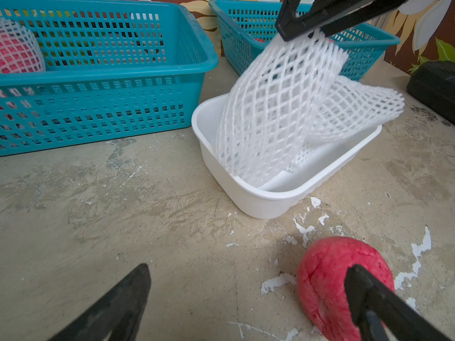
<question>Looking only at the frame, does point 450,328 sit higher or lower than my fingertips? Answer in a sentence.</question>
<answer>In the frame, point 450,328 appears lower than the fingertips.</answer>
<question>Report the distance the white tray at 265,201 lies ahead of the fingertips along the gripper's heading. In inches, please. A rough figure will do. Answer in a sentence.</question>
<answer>Along where the gripper points, the separation between its tips and the white tray at 265,201 is 3 in.</answer>
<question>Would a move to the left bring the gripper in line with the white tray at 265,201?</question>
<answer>No</answer>
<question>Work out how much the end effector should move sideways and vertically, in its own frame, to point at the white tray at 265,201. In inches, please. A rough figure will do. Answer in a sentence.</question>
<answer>To center the white tray at 265,201 on the tool axis, the gripper moves 1 in to the right and 1 in down.</answer>
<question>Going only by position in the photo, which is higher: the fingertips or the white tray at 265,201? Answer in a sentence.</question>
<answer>In the photo, the white tray at 265,201 appears higher than the fingertips.</answer>
